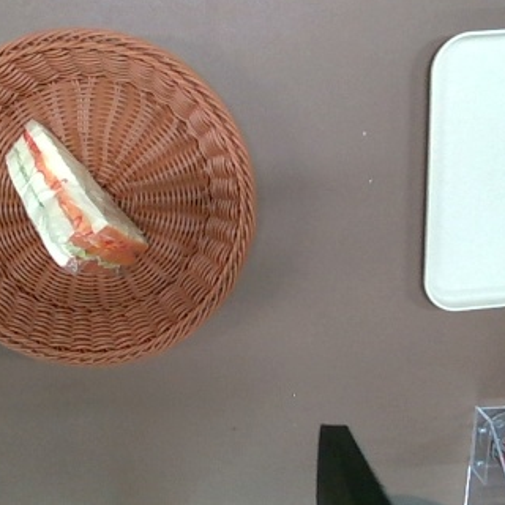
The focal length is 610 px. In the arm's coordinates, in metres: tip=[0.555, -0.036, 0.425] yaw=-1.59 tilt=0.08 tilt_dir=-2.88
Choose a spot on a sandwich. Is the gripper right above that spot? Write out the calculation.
Sandwich: pixel (71, 201)
Where the gripper would land: (163, 189)
Gap right in the picture ≈ -0.068 m
Gap up in the picture ≈ 0.007 m
Picture right, in the arm's axes = (cos(yaw), sin(yaw)) = (cos(-1.59), sin(-1.59)) = (-0.019, -1.000)
Picture up, in the arm's axes = (-sin(yaw), cos(yaw)) = (1.000, -0.019)
Move = gap right * picture right + gap up * picture up = -0.068 * (-0.019, -1.000) + 0.007 * (1.000, -0.019) = (0.008, 0.068) m
Target = tip + move = (0.555, -0.036) + (0.008, 0.068) = (0.563, 0.032) m
Length of the move = sqrt(0.008^2 + 0.068^2) = 0.068 m
Lined up (within 0.02 m)? 0.068 >= 0.02, so no
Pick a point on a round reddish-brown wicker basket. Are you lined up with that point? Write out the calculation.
Round reddish-brown wicker basket: pixel (201, 278)
Where the gripper would land: (163, 189)
Gap right in the picture ≈ 0.033 m
Gap up in the picture ≈ -0.079 m
Picture right, in the arm's axes = (cos(yaw), sin(yaw)) = (cos(-1.59), sin(-1.59)) = (-0.019, -1.000)
Picture up, in the arm's axes = (-sin(yaw), cos(yaw)) = (1.000, -0.019)
Move = gap right * picture right + gap up * picture up = 0.033 * (-0.019, -1.000) + (-0.079) * (1.000, -0.019) = (-0.080, -0.031) m
Target = tip + move = (0.555, -0.036) + (-0.080, -0.031) = (0.475, -0.067) m
Length of the move = sqrt((-0.080)^2 + (-0.031)^2) = 0.086 m
Lined up (within 0.02 m)? 0.086 >= 0.02, so no
